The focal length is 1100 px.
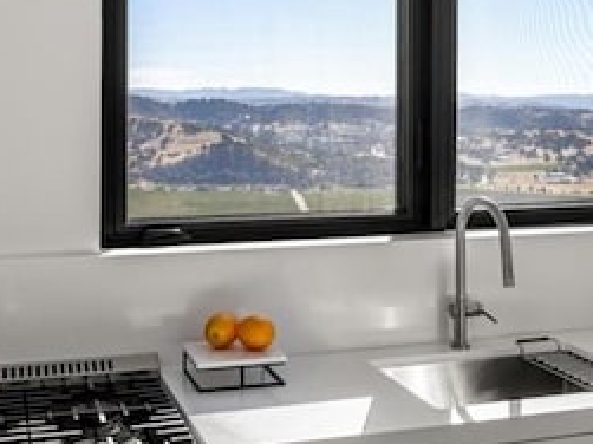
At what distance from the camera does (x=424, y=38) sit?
2.61 meters

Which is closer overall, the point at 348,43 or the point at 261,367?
the point at 261,367

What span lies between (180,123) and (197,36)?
0.20 m

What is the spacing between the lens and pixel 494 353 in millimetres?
2433

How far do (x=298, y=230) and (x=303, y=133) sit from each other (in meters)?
0.23

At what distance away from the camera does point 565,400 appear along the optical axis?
204cm

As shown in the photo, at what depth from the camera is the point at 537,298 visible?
260 cm

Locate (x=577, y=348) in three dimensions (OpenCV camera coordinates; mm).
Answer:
(633, 284, 2441)

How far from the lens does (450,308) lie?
251cm

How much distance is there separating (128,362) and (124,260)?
21 centimetres

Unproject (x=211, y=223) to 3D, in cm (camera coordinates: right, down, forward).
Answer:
(-19, 0, 250)

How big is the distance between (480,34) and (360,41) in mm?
315

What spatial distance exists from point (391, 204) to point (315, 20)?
1.56 ft

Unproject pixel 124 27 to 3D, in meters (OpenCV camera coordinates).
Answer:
(-0.37, -0.42, 2.40)

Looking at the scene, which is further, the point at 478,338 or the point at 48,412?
the point at 478,338

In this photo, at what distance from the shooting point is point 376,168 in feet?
8.61

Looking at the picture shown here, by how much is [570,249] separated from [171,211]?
37.7 inches

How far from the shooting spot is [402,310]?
2515 millimetres

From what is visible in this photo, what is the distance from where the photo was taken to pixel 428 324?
8.31 ft

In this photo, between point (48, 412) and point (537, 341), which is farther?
point (537, 341)

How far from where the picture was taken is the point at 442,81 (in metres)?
2.61
